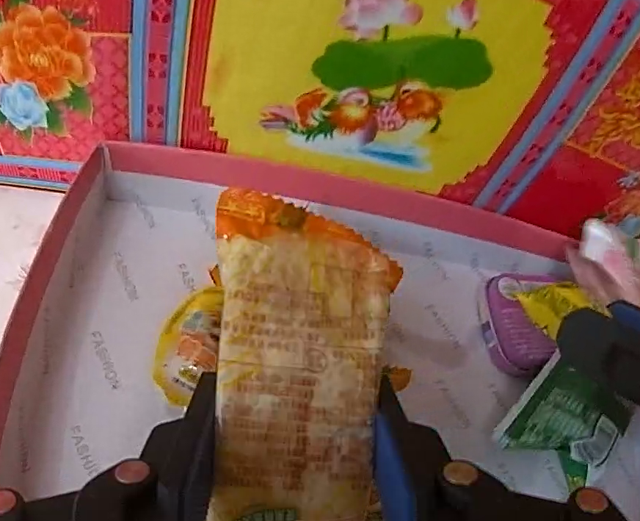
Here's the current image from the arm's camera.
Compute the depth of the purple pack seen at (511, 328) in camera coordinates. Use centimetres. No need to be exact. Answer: The distance between the lens and the purple pack seen at (511, 328) is 18 cm.
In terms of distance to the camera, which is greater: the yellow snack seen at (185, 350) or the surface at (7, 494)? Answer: Of the two, the yellow snack seen at (185, 350) and the surface at (7, 494), the farther is the yellow snack seen at (185, 350).
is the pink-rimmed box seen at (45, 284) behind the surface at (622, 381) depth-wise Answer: Yes
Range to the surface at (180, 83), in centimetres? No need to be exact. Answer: Measured from the camera, the surface at (180, 83) is 14 cm away.
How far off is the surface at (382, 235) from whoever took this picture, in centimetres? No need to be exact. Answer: The surface at (382, 235) sits 20 cm from the camera.
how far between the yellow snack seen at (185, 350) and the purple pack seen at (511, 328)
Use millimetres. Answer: The distance separating the yellow snack seen at (185, 350) and the purple pack seen at (511, 328) is roughly 133 mm.
